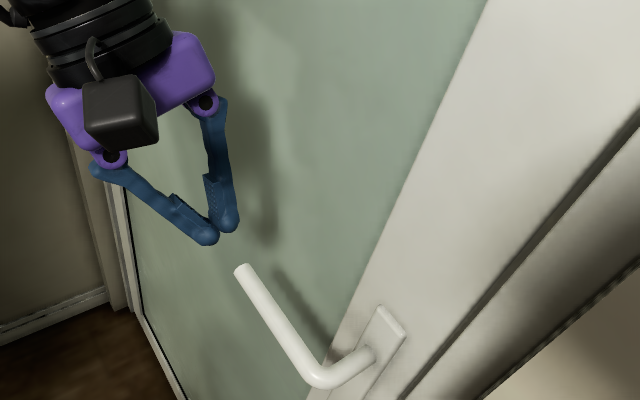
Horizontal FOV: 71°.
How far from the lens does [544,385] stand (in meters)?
0.164

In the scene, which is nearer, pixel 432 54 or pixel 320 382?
pixel 432 54

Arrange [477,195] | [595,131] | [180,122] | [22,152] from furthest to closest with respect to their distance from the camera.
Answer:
[22,152] → [180,122] → [477,195] → [595,131]

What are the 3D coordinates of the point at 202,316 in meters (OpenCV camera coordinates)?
(-0.212, 0.211, 0.816)

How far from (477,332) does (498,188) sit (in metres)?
0.083

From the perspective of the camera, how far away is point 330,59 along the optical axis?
0.304 meters

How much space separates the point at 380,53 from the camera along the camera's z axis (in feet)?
0.872

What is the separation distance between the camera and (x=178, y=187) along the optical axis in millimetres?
681

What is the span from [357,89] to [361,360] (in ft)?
0.646

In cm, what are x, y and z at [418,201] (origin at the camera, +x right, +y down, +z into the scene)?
(5.7, 0.1, 26.2)

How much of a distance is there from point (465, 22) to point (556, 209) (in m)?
0.097

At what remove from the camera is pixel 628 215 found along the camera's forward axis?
166 mm

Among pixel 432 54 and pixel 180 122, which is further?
pixel 180 122

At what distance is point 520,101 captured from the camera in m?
0.193

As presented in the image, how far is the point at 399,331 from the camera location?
313mm

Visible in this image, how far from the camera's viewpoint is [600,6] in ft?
0.521

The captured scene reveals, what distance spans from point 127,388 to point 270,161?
3.979 feet

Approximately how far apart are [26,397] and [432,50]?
4.922 ft

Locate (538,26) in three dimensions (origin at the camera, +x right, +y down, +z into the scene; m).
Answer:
(0.086, -0.068, 0.178)

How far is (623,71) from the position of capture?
159 mm

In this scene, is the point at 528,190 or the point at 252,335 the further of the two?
the point at 252,335

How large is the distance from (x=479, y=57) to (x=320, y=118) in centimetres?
15.0

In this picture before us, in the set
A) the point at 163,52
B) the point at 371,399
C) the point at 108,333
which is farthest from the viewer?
the point at 108,333
